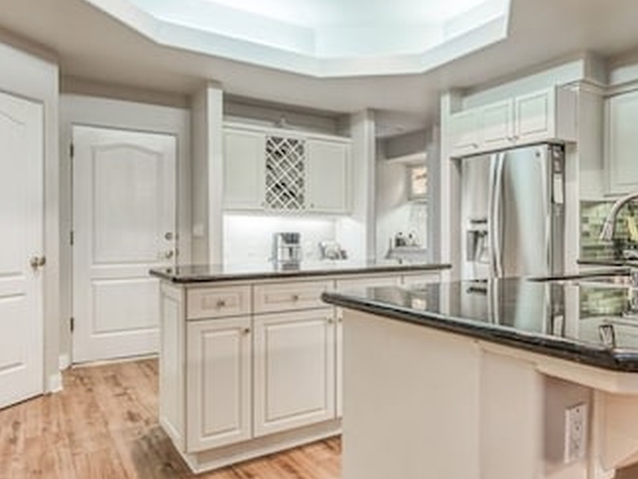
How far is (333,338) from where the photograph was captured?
2.88 m

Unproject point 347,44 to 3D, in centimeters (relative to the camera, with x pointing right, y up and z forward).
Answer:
(28, 166, 455)

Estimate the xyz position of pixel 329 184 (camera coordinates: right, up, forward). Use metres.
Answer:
(0.17, 0.59, 5.69)

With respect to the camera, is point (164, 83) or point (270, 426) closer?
point (270, 426)

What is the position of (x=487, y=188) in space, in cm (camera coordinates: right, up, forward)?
(141, 43, 420)

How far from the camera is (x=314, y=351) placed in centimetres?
282

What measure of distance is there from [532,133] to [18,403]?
398 centimetres

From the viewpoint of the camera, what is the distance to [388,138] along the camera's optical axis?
691cm

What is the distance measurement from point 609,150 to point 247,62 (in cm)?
289

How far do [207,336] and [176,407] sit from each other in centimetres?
42

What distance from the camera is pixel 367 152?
5667mm

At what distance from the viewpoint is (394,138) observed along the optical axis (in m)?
6.80

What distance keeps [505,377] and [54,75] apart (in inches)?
161

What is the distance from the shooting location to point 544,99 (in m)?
3.71

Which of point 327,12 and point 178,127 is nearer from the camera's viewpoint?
point 327,12

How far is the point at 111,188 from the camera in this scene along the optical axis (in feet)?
16.5

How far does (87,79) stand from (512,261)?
386 cm

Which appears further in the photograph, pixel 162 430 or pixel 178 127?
pixel 178 127

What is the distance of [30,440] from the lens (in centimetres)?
319

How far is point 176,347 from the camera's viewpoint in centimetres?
267

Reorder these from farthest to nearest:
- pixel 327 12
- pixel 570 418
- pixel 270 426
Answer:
pixel 327 12 > pixel 270 426 > pixel 570 418

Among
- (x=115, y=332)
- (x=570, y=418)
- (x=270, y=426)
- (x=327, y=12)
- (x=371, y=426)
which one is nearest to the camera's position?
(x=570, y=418)

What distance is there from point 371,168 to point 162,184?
2.03 m
